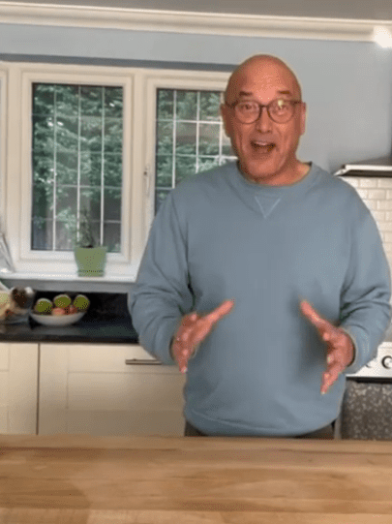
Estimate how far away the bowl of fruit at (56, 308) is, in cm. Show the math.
Edges: (32, 308), (88, 308)
Real size ≈ 24.5 cm
Size in pixels = 88 − 32 = 56 px
Focal length ≈ 780 px
Depth = focal length × real size ÷ size in pixels = 780 × 24.5 ÷ 56 = 341.2 cm
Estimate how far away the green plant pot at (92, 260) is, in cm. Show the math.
Edges: (74, 261), (106, 261)
Real size ≈ 14.8 cm
Size in pixels = 106 − 74 = 32 px
Depth = focal length × real size ÷ size in pixels = 780 × 14.8 ÷ 32 = 360.8 cm
